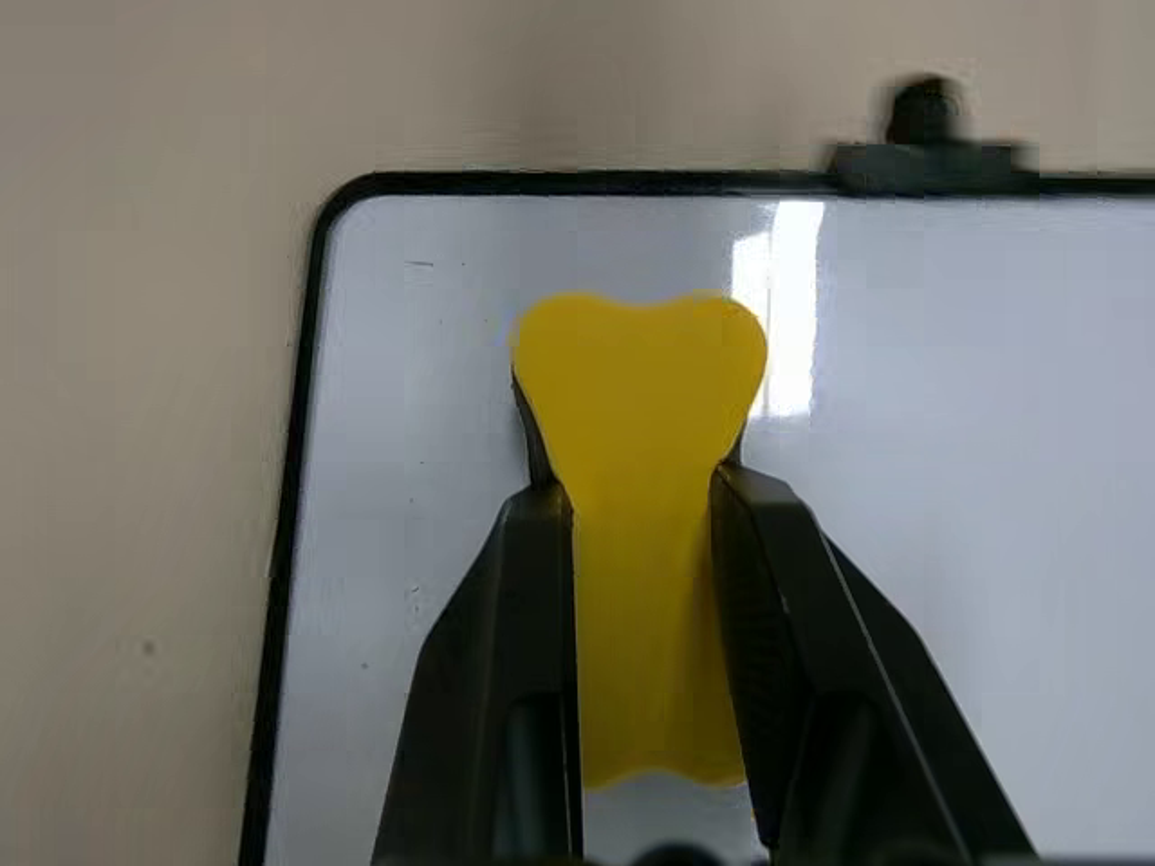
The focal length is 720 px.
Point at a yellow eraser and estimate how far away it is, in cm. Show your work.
Pixel: (636, 414)
Edges: (639, 305), (639, 771)
Span in the image = 771 − 305 = 466 px
Actual span ≈ 6.2 cm
Distance from the camera = focal length × actual span ÷ span in the image = 720 × 6.2 ÷ 466 = 9.6 cm
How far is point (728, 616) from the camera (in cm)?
8.7
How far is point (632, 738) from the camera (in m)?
0.093
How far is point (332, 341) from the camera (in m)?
0.116
